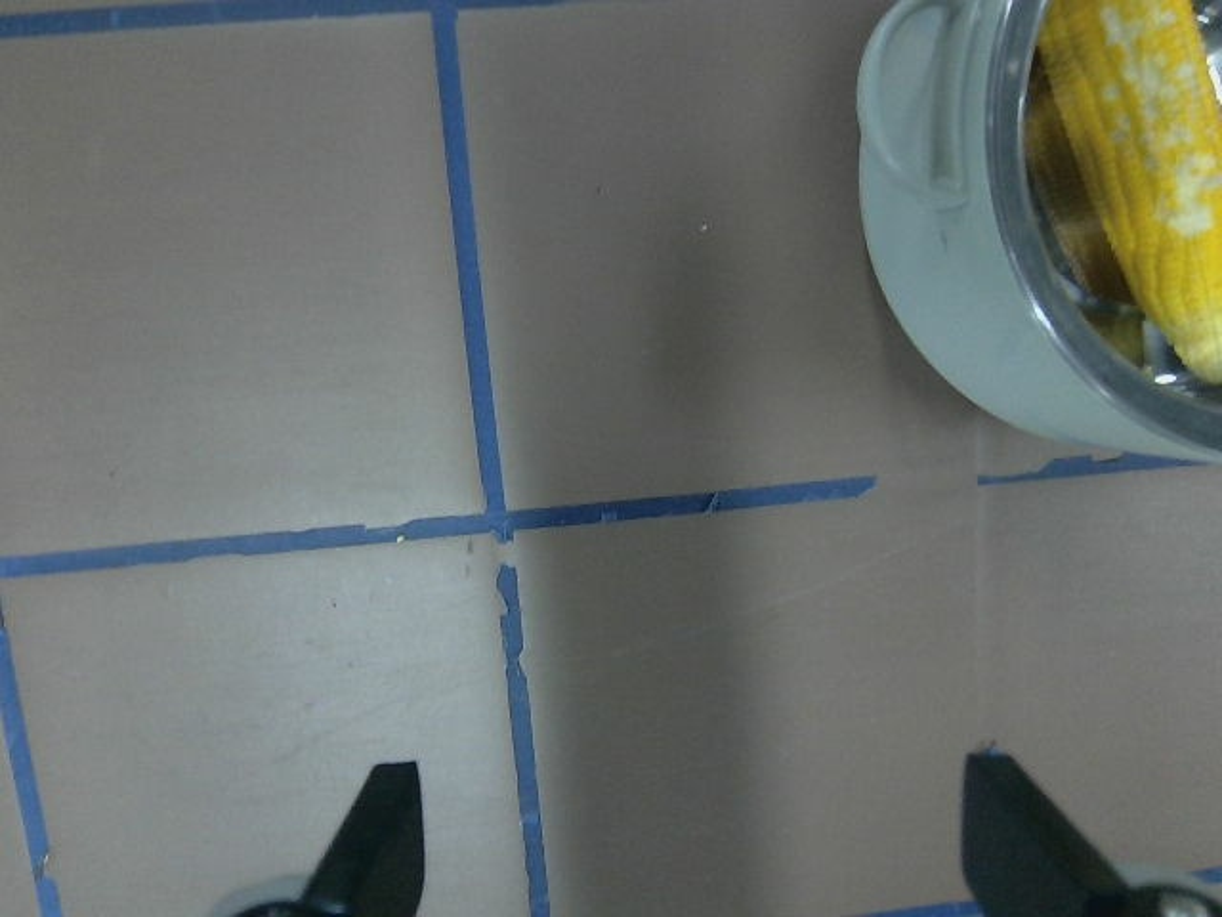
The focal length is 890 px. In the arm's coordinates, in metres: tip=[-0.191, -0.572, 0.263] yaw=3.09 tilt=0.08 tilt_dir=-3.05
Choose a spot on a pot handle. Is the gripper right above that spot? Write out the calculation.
Pot handle: at (940, 182)
Where the gripper would land: (600, 525)
Offset right in the picture ≈ 0.108 m
Offset up in the picture ≈ 0.134 m
Picture right, in the arm's axes = (cos(yaw), sin(yaw)) = (cos(3.09), sin(3.09)) = (-0.999, 0.052)
Picture up, in the arm's axes = (-sin(yaw), cos(yaw)) = (-0.052, -0.999)
Move = offset right × picture right + offset up × picture up = 0.108 × (-0.999, 0.052) + 0.134 × (-0.052, -0.999) = (-0.115, -0.128) m
New position = tip + move = (-0.191, -0.572) + (-0.115, -0.128) = (-0.306, -0.700) m
Distance to move = √((-0.115)² + (-0.128)²) = 0.172 m
Lined up (within 0.02 m)? 0.172 ≥ 0.02, so no
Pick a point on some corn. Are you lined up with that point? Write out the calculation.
Corn: at (1127, 67)
Where the gripper would land: (600, 525)
Offset right in the picture ≈ 0.190 m
Offset up in the picture ≈ 0.180 m
Picture right, in the arm's axes = (cos(yaw), sin(yaw)) = (cos(3.09), sin(3.09)) = (-0.999, 0.052)
Picture up, in the arm's axes = (-sin(yaw), cos(yaw)) = (-0.052, -0.999)
Move = offset right × picture right + offset up × picture up = 0.190 × (-0.999, 0.052) + 0.180 × (-0.052, -0.999) = (-0.199, -0.170) m
New position = tip + move = (-0.191, -0.572) + (-0.199, -0.170) = (-0.390, -0.742) m
Distance to move = √((-0.199)² + (-0.170)²) = 0.262 m
Lined up (within 0.02 m)? 0.262 ≥ 0.02, so no
